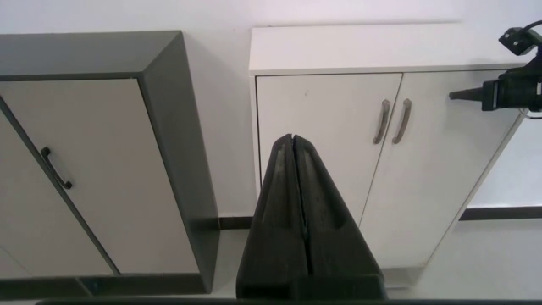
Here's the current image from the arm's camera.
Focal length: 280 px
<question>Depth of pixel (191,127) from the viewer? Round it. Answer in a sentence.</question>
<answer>The range from the camera to pixel (191,127) is 32 inches.</answer>
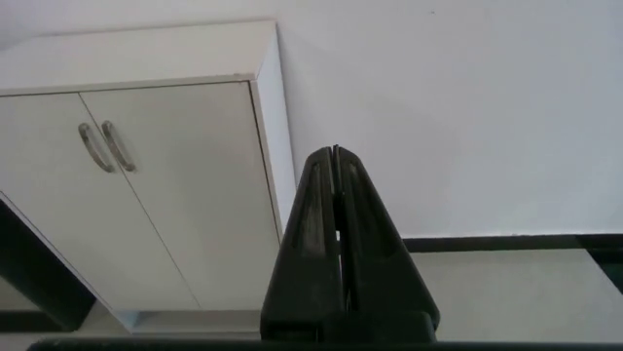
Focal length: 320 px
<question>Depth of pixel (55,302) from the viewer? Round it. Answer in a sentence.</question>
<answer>The range from the camera to pixel (55,302) is 42 inches.</answer>
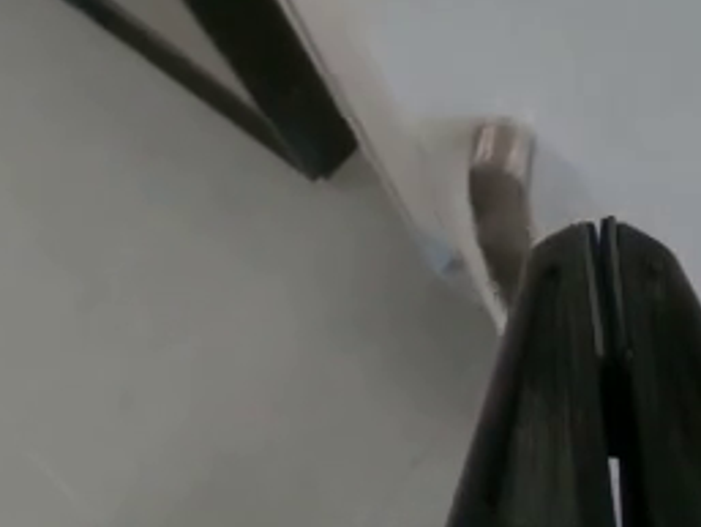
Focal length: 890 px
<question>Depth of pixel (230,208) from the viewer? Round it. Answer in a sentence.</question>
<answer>The range from the camera to pixel (230,208) is 49 inches.</answer>
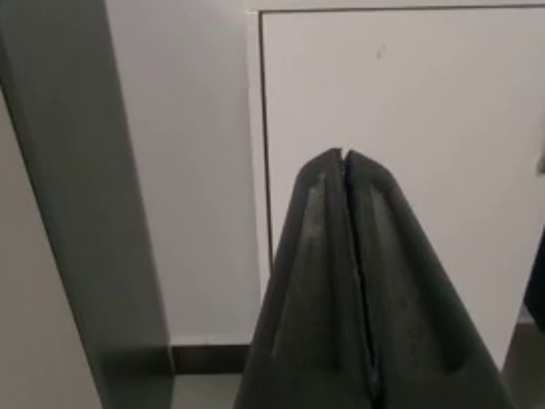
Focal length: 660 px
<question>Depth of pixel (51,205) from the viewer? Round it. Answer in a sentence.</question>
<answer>The range from the camera to pixel (51,205) is 25 inches.</answer>
